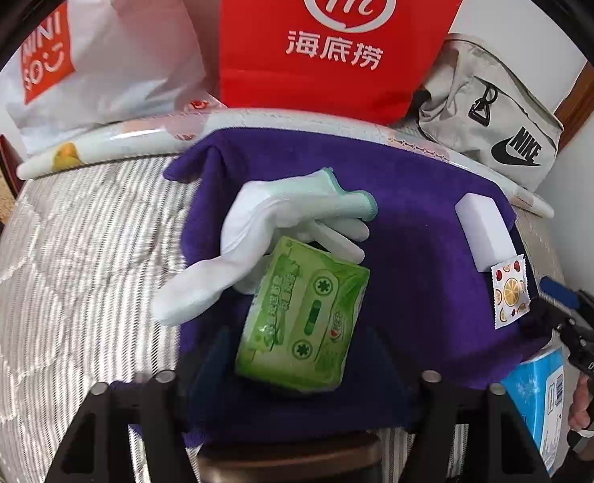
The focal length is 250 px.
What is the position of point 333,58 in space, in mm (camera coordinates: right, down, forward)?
(36, -188, 198)

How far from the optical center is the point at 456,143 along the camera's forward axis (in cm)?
25.7

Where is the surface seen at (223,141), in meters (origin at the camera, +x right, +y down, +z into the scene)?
(-0.055, -0.076, 0.169)

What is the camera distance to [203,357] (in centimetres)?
8.2

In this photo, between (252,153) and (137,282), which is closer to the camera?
(137,282)

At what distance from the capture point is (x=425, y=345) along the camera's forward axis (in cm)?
15.3

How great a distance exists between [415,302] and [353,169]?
0.122 metres

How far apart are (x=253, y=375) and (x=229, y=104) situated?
0.271 meters

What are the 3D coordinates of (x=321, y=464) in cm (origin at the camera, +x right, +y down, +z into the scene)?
(0.9, 8.4, 6.4)

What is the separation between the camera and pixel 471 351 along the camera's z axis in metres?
0.155

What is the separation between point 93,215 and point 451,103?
16.38 inches

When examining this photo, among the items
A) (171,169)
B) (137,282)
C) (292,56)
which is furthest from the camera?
(292,56)

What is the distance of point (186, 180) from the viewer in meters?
0.185

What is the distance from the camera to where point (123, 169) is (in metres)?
0.187

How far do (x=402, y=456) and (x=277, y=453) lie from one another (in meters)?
0.119

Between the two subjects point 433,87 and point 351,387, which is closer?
point 351,387

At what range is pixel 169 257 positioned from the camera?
0.158 meters

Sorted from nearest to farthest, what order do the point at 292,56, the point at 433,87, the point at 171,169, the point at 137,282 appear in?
the point at 137,282, the point at 171,169, the point at 292,56, the point at 433,87

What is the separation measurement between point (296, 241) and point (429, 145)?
0.204 meters

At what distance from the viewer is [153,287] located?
0.146 meters

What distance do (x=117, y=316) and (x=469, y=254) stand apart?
0.310 m

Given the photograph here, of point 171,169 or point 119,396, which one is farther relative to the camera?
point 171,169

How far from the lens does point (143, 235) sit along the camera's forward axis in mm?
162
